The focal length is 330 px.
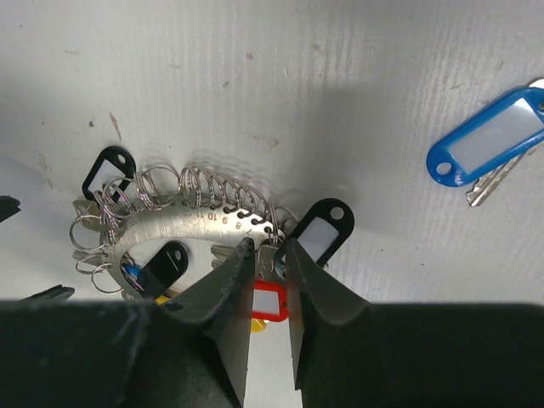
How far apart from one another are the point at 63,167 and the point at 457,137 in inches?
8.56

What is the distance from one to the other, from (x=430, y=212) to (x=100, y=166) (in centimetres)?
18.0

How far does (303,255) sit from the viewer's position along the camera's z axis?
0.391ft

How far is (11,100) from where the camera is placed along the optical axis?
194 mm

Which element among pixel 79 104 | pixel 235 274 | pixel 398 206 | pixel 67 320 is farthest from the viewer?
pixel 79 104

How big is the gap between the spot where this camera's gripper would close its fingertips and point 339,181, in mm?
45

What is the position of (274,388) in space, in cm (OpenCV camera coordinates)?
(0.1, 13.1, 23.6)

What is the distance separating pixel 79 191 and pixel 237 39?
14.2cm

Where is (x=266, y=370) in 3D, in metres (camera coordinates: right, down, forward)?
(-0.005, 0.114, 0.229)

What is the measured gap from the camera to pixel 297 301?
0.286 feet

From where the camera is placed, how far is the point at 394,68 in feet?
0.428

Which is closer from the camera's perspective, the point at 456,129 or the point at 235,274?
the point at 235,274

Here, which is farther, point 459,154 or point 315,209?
point 315,209

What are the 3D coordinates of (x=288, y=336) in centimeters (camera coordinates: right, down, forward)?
(1.0, 8.2, 21.0)

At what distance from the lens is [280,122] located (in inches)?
6.03

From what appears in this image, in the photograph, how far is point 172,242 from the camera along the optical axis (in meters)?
0.203

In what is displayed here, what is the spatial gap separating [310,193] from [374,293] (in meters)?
0.066

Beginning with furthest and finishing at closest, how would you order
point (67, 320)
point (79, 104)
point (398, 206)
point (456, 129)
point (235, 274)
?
point (79, 104)
point (398, 206)
point (456, 129)
point (235, 274)
point (67, 320)

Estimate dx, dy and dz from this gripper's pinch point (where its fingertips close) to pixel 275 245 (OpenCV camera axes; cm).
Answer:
(0.3, 0.3, 2.5)

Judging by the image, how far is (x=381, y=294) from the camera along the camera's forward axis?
0.579 ft

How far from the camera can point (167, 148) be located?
17.7 centimetres

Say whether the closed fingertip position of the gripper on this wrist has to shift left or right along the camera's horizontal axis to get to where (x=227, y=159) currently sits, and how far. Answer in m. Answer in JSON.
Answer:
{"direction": "left", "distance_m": 0.022}

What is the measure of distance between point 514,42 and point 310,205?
0.333ft

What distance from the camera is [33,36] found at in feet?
0.562

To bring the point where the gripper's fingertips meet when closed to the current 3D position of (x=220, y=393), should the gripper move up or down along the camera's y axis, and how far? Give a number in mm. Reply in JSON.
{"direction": "down", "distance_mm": 22}

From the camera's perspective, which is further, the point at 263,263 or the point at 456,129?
the point at 263,263

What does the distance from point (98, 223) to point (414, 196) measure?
18.9 cm
